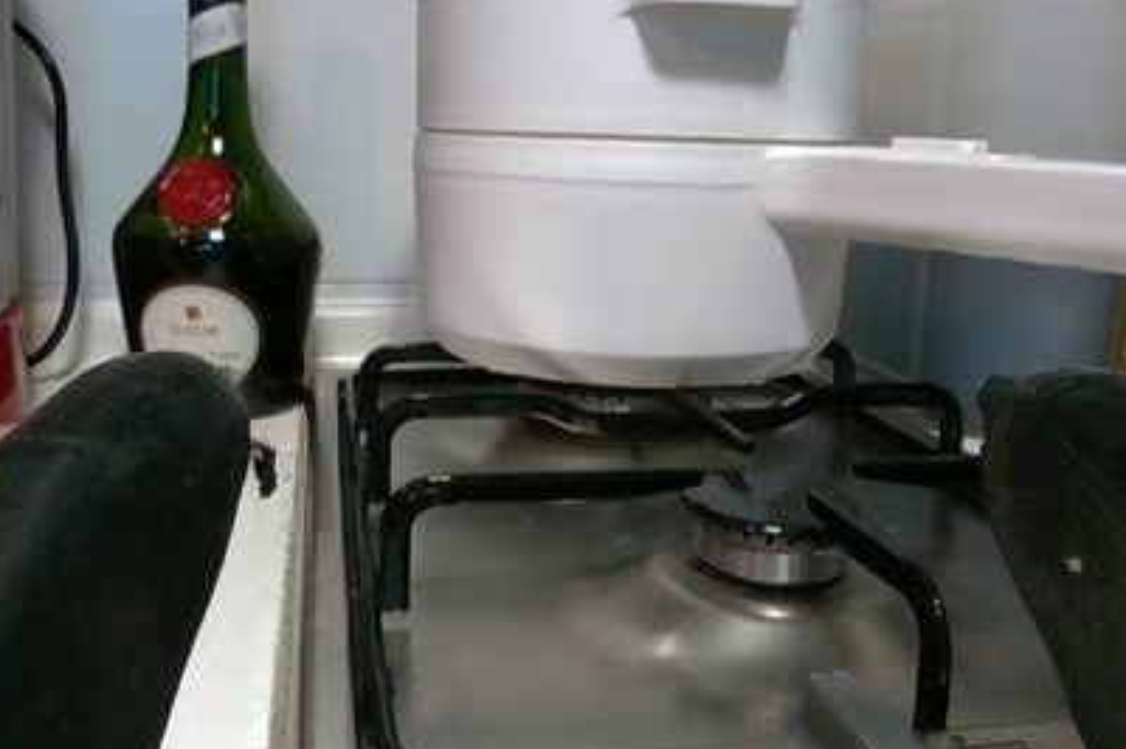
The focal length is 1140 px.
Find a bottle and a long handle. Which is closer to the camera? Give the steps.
Bottle: pixel (215, 249), depth: about 52.2 cm
Long handle: pixel (933, 195), depth: about 38.0 cm
Depths: 38.0 < 52.2
Closer to the camera: long handle
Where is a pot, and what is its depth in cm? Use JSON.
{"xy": [646, 249], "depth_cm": 41.8}
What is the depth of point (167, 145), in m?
0.620
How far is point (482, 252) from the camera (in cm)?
44.1
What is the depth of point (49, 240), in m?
0.599
